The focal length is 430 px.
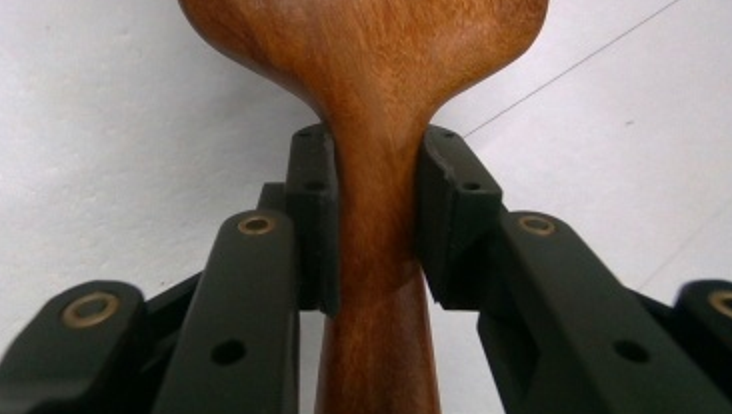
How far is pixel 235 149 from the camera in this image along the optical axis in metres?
0.14

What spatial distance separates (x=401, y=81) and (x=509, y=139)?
0.291 feet

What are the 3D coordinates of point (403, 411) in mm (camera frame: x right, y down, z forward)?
(8, 44, 94)

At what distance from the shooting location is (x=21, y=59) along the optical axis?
129 mm

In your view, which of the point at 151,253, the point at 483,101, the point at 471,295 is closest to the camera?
the point at 471,295

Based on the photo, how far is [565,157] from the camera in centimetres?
18.5

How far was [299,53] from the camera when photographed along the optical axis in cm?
10.0

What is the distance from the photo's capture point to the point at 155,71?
14.1 centimetres

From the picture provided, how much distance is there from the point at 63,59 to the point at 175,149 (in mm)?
46

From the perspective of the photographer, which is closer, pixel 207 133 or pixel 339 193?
pixel 339 193

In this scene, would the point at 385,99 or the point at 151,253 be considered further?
the point at 151,253

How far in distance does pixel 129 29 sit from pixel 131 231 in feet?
0.23

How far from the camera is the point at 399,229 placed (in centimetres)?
10.2

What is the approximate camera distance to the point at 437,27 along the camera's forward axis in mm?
105

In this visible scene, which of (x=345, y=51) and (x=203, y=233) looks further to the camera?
(x=203, y=233)

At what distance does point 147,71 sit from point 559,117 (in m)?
0.16

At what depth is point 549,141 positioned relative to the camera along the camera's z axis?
0.603ft

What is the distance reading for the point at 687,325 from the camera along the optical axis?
0.217 feet

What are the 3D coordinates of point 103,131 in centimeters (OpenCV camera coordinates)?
(-8.4, -2.4, 13.3)

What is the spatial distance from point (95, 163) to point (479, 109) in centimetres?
14.1

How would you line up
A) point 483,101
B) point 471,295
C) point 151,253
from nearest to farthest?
1. point 471,295
2. point 151,253
3. point 483,101

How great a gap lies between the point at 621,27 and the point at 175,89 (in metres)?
0.20

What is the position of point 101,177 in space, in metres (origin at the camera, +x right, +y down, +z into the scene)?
(-0.083, -0.009, 0.130)
